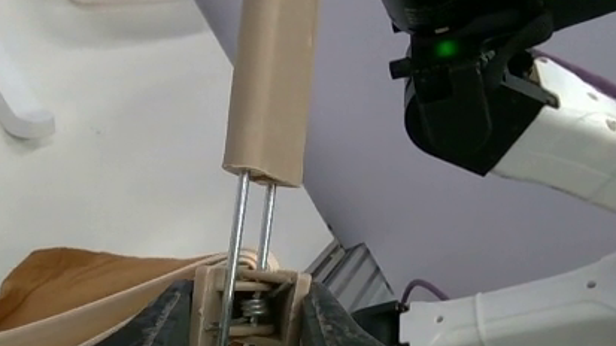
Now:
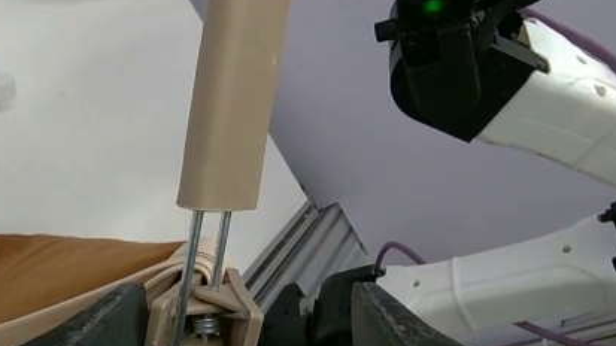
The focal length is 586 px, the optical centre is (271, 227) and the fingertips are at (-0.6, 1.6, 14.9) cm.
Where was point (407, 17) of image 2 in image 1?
[421, 56]
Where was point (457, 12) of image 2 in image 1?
[468, 52]
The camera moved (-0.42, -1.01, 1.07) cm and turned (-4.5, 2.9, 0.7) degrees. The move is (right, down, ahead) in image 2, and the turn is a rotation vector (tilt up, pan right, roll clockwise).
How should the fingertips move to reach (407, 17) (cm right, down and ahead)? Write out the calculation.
Same point in image 1: (421, 56)
Lens distortion: small, but the shift is too small to rely on once the turn is undone
Estimated depth ≈ 28.3 cm
Right of the camera = (x - centre x) · depth / focal length = (407 - 271) · 28.3 / 586 = 6.6 cm
Down from the camera = (y - centre y) · depth / focal length = (17 - 227) · 28.3 / 586 = -10.1 cm
From the fingertips = (right, down, depth) - fingertips = (6.6, -10.1, 28.3) - (-0.6, 1.6, 14.9) = (7.2, -11.7, 13.4) cm
Is that point where the fingertips would close? no
